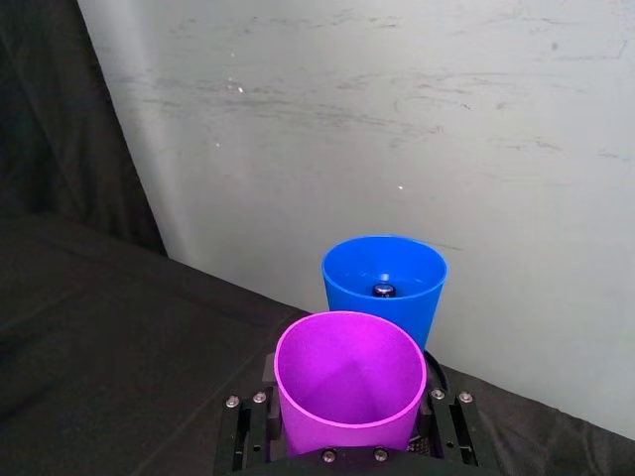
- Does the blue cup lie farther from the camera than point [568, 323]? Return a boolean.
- False
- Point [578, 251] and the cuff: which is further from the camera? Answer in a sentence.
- I don't see any cuff in this image.
